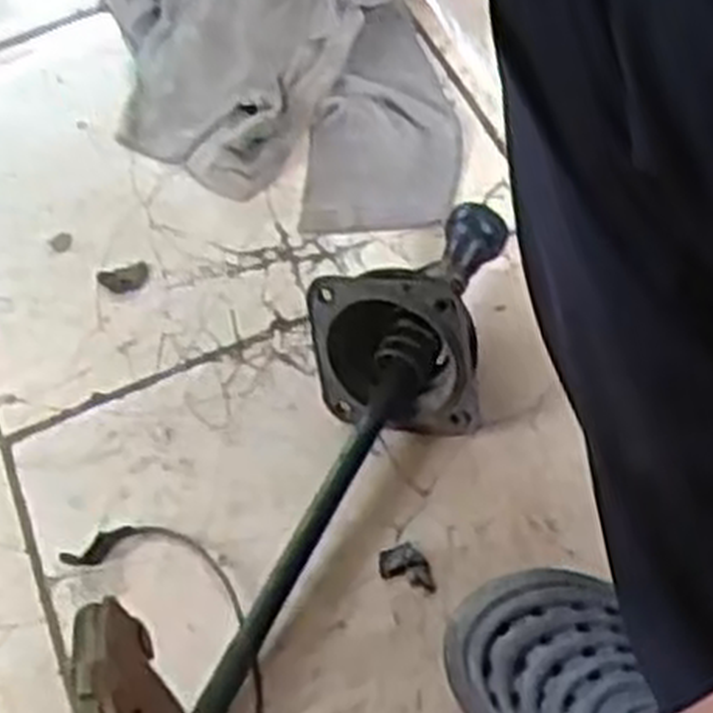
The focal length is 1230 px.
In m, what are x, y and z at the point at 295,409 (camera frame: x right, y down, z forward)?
(-0.038, 0.034, 0.792)

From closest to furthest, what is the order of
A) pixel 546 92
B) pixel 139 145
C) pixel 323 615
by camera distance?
pixel 546 92 < pixel 323 615 < pixel 139 145

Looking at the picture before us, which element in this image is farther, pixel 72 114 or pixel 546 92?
pixel 72 114

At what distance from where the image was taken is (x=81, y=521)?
0.763 metres

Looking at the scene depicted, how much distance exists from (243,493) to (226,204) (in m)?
0.235

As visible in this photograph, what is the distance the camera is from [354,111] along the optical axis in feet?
3.024

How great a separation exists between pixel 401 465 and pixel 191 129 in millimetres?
324

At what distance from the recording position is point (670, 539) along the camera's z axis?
46.8 cm

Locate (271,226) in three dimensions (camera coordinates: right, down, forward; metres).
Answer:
(-0.060, -0.092, 0.882)

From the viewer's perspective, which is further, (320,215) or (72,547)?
(320,215)

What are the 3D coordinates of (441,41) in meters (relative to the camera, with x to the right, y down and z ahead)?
(0.068, -0.248, 0.976)

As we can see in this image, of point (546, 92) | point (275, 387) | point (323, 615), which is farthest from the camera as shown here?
point (275, 387)

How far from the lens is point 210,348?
0.829 metres

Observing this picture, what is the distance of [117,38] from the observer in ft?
3.345

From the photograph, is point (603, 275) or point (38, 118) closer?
point (603, 275)

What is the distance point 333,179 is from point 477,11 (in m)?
0.213

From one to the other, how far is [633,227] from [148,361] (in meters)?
0.472

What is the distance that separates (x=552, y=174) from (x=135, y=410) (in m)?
0.418

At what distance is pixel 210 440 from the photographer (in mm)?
789

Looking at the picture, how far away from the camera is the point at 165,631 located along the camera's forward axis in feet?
2.360

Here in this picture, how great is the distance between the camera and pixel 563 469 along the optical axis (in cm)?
73.0

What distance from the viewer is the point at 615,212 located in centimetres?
42.6

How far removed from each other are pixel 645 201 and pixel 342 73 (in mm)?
560
